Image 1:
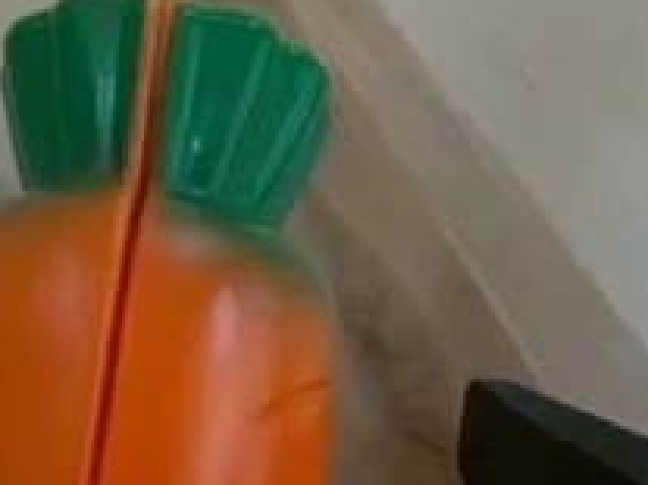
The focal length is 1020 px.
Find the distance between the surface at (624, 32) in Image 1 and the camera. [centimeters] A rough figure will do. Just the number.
14
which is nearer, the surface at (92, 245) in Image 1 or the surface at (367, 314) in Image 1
surface at (92, 245) in Image 1
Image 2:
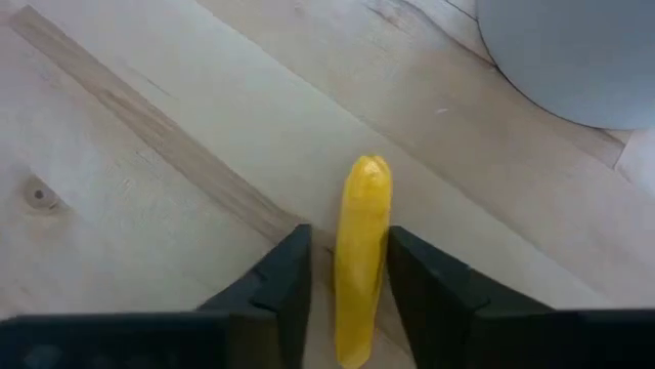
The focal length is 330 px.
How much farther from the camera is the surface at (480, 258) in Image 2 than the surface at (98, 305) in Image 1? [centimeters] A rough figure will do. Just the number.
3
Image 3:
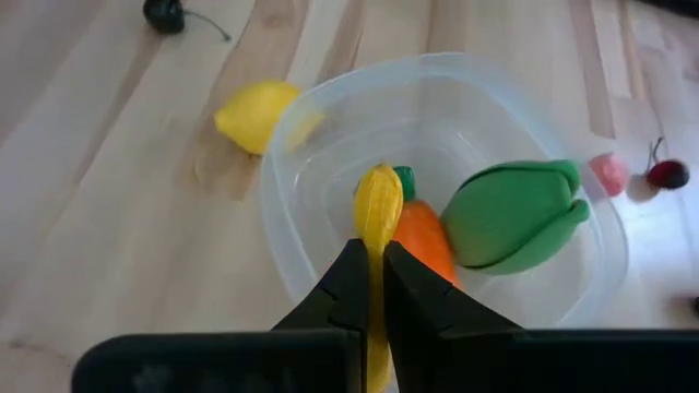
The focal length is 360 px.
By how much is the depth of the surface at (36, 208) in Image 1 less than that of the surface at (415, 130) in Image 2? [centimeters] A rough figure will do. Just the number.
4
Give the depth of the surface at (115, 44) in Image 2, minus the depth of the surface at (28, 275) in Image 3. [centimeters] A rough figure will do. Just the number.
-5
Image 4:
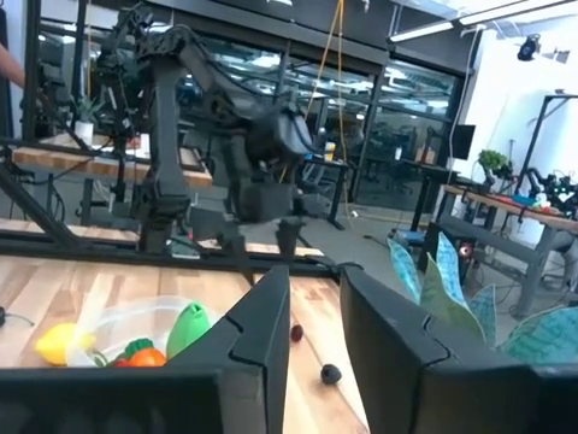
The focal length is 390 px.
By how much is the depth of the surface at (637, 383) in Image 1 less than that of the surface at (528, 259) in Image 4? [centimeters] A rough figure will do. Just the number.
278
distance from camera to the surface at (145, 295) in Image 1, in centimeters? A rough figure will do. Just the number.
8
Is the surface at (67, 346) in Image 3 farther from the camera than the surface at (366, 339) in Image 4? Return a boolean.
True
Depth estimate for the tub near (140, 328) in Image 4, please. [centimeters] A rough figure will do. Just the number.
49
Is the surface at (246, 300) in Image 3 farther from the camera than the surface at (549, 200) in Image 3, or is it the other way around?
surface at (246, 300) in Image 3
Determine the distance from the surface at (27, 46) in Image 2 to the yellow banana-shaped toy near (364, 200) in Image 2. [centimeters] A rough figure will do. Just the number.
14
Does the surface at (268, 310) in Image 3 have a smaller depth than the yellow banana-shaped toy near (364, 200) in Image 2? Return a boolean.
False
